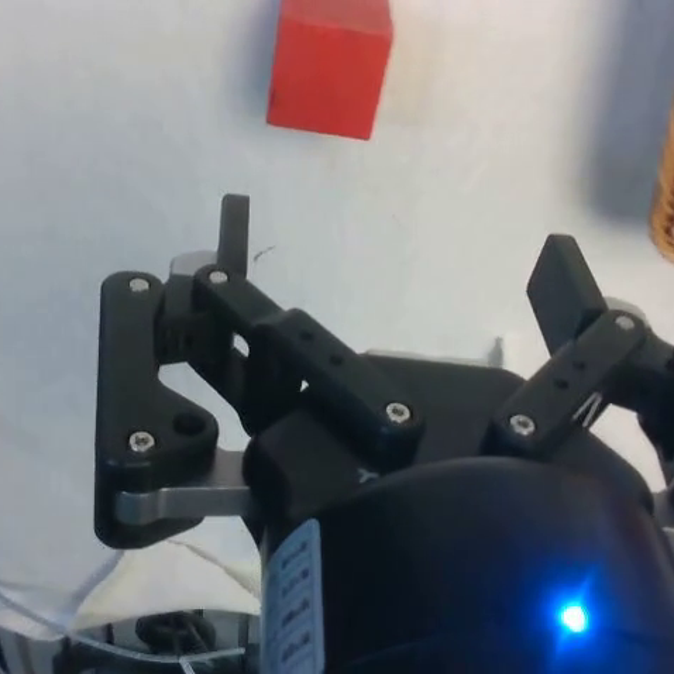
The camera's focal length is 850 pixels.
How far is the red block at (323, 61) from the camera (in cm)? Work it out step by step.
Physical size ≈ 4.9 cm
Edges: (274, 54), (386, 70)
Size in the image = √((386 − 274)² + (70 − 54)²) = 113 px
Depth = focal length × physical size ÷ size in the image = 850 × 4.9 ÷ 113 = 36.9 cm
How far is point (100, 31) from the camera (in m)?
0.42
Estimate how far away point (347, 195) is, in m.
0.47
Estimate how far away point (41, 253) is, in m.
0.51
